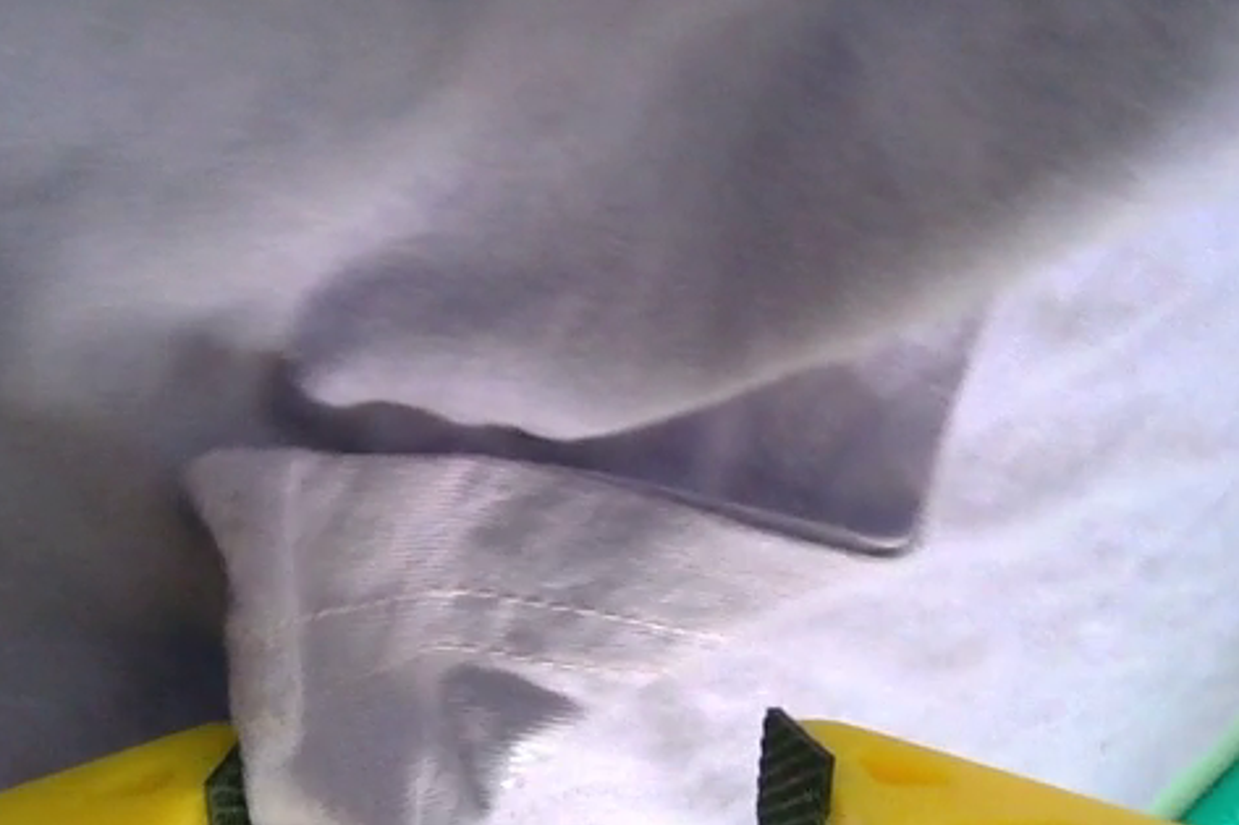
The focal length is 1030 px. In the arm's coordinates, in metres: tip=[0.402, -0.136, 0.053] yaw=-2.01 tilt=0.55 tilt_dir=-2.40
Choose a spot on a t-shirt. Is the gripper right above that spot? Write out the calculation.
T-shirt: pixel (449, 627)
Going straight down, the gripper lands at: (407, 601)
Error right in the picture ≈ 0.004 m
Error up in the picture ≈ -0.007 m
Picture right, in the arm's axes = (cos(yaw), sin(yaw)) = (cos(-2.01), sin(-2.01)) = (-0.425, -0.905)
Picture up, in the arm's axes = (-sin(yaw), cos(yaw)) = (0.905, -0.425)
Move = error right * picture right + error up * picture up = 0.004 * (-0.425, -0.905) + (-0.007) * (0.905, -0.425) = (-0.008, -0.001) m
Goal = tip + move = (0.402, -0.136) + (-0.008, -0.001) = (0.394, -0.137) m
Length of the move = sqrt((-0.008)^2 + (-0.001)^2) = 0.008 m
Lined up (within 0.02 m)? 0.008 < 0.02, so yes
